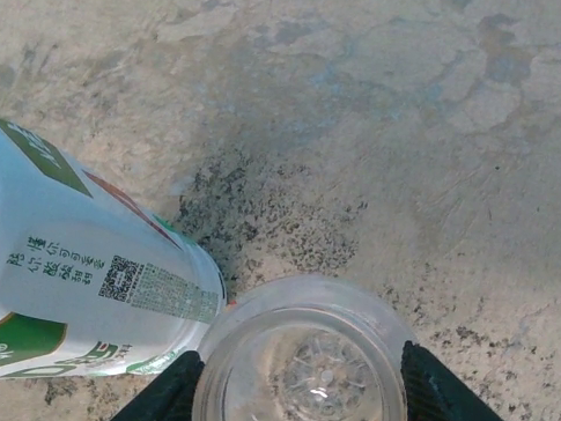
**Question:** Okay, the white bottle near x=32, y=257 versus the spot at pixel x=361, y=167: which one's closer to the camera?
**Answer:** The white bottle near x=32, y=257.

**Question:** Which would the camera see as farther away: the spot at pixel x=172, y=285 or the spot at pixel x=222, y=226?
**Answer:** The spot at pixel x=222, y=226.

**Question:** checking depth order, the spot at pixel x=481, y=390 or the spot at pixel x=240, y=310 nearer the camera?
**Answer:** The spot at pixel x=240, y=310.

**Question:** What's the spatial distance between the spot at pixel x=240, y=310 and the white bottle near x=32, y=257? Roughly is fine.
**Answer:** 0.05 meters.

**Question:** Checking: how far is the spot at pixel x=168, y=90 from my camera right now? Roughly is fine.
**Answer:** 0.27 meters.

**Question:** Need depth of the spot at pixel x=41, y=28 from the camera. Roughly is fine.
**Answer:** 0.30 meters.

